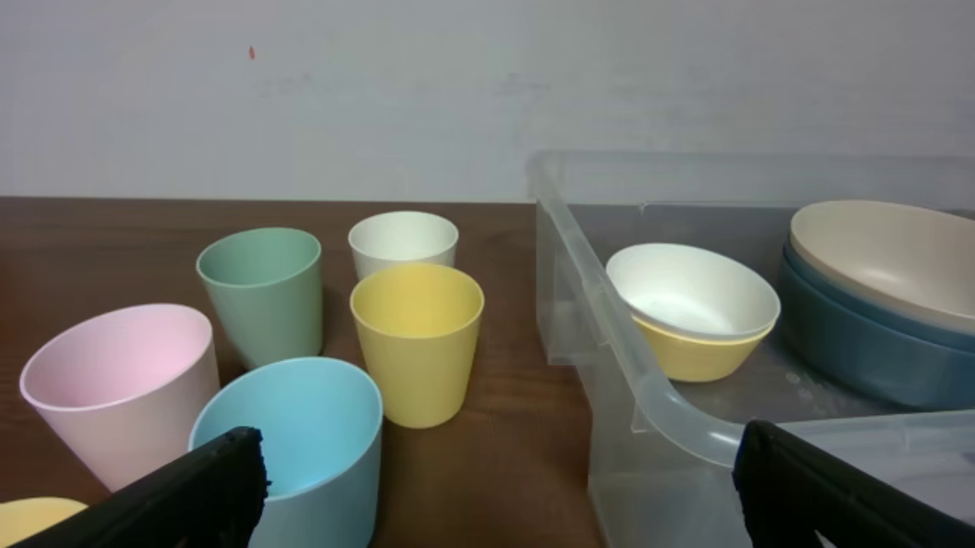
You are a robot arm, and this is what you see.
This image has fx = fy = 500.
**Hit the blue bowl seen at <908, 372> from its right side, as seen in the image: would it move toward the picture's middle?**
Yes

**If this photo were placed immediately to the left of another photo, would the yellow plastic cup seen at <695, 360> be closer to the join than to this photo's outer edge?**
Yes

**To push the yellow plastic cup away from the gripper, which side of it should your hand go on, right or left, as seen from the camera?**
Left

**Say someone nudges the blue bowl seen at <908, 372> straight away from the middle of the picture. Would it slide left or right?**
Right

